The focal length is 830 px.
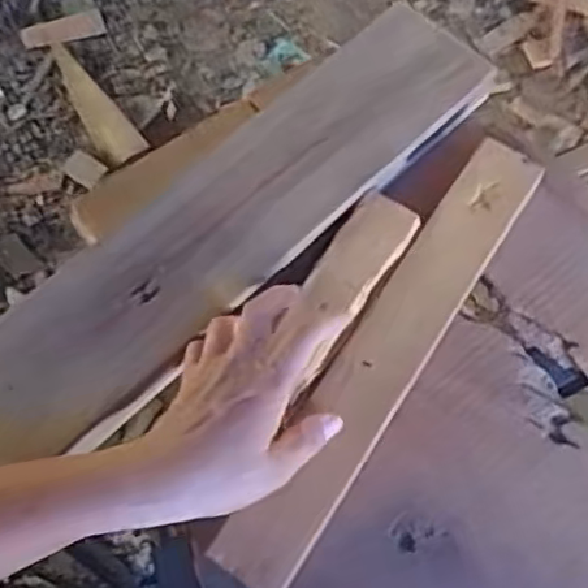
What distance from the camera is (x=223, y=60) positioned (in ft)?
5.428

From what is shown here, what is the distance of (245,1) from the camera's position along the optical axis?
168.3 cm

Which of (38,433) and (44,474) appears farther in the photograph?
(38,433)

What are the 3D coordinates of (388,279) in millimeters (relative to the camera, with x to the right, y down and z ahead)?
(64, -10, 559)

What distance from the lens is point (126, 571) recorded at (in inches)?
25.11

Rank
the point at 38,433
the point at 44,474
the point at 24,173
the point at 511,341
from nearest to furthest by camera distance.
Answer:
1. the point at 44,474
2. the point at 38,433
3. the point at 511,341
4. the point at 24,173

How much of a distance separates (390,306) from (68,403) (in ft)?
0.708

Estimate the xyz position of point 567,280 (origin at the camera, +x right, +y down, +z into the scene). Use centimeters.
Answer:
(19.2, -1.0, 58.1)

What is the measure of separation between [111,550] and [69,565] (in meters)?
0.040

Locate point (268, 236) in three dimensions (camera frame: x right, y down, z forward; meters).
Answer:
(-0.017, -0.039, 0.559)

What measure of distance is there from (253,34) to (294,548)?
1.339 metres

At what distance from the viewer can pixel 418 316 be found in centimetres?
55.7

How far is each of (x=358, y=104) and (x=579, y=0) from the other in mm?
1255

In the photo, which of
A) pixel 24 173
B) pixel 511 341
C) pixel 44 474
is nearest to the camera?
pixel 44 474

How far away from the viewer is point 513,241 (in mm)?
587

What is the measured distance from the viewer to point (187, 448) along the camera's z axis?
465 mm

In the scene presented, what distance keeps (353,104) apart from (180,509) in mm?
317

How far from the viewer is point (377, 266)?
56.1cm

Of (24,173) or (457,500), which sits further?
(24,173)

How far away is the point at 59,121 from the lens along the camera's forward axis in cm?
158.4

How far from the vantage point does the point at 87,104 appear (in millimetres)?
1582

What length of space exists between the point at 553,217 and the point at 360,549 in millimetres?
272

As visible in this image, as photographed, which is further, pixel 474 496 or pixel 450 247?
pixel 450 247
